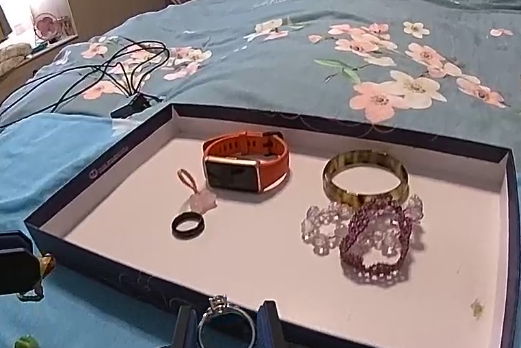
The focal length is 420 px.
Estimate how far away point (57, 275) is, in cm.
27.1
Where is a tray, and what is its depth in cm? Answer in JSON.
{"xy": [435, 333], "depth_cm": 18.7}
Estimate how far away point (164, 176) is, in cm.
34.1
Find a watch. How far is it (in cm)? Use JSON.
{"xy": [227, 166], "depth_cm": 29.6}
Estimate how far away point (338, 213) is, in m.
0.262
